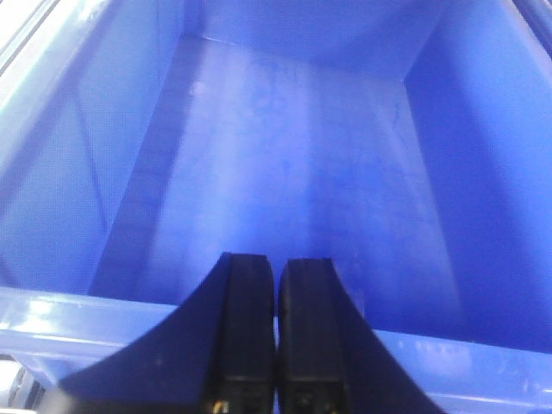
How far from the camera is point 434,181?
46.0 cm

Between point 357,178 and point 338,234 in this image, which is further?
point 357,178

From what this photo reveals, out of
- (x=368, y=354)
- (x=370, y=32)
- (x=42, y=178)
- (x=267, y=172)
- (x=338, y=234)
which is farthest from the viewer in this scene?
(x=370, y=32)

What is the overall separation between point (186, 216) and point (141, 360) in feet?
1.026

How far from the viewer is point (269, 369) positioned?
3.12 inches

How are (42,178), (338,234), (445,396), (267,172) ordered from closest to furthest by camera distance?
1. (445,396)
2. (42,178)
3. (338,234)
4. (267,172)

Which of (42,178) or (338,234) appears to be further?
(338,234)

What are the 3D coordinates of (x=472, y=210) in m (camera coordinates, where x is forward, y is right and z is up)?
(0.388, 0.187, -0.021)

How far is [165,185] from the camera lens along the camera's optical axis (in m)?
0.393

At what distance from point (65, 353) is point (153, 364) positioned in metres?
0.103

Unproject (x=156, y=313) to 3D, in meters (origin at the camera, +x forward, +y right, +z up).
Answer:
(0.158, -0.040, -0.047)

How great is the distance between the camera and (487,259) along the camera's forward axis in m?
0.355

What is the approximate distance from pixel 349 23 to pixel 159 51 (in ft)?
0.783

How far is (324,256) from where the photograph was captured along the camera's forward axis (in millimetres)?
380

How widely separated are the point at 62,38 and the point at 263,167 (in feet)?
0.767

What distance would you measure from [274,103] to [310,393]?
45.3 centimetres

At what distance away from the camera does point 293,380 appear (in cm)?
7.3

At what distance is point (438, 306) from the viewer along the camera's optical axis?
370 mm

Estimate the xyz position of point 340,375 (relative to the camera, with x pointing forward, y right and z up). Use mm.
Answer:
(72, 13, -32)

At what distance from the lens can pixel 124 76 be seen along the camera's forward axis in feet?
1.091

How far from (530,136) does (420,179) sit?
5.64 inches

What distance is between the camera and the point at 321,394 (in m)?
0.072
